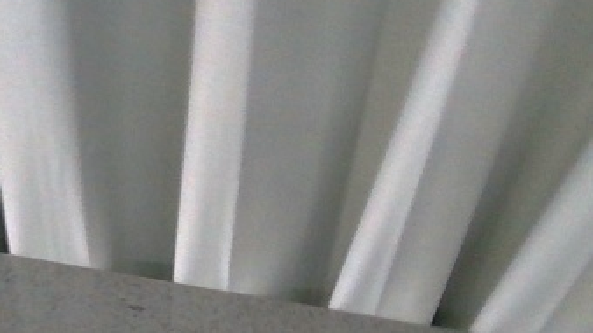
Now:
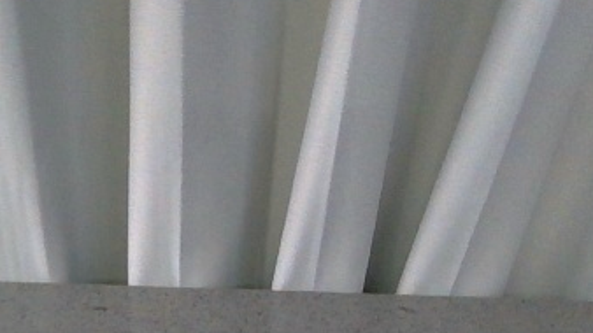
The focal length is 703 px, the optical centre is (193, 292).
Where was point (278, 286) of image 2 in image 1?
[335, 305]
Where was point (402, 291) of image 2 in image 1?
[477, 330]
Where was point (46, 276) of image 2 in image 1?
[87, 260]
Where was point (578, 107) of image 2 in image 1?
out of view
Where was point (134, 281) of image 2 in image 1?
[178, 278]
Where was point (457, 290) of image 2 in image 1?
out of view
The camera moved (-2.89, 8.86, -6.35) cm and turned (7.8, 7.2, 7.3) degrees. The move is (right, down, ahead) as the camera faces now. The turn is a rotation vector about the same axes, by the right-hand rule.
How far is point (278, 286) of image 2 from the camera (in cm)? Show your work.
Match in image 1: (335, 305)
Lens distortion: small
Without the rotation = (335, 305) rotated by (-7.8, -7.2, -7.3) degrees = (253, 388)
Shift in y = 388 - 286 = 102 px
Pixels from centre = 388 - 292 = 96 px
Depth = (focal length * move down - pixels from centre * move ahead) / shift = (703 * 8.86 - 96 * (-6.35)) / 102 = (6228.58 - (-609.6)) / 102 = 6838.18 / 102 = 67.0 cm
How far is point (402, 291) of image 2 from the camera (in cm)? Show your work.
Match in image 1: (477, 330)
Lens distortion: small
Without the rotation = (477, 330) rotated by (-7.8, -7.2, -7.3) degrees = (390, 393)
Shift in y = 393 - 291 = 102 px
Pixels from centre = 393 - 292 = 101 px
Depth = (focal length * move down - pixels from centre * move ahead) / shift = (703 * 8.86 - 101 * (-6.35)) / 102 = (6228.58 - (-641.35)) / 102 = 6869.93 / 102 = 67.4 cm
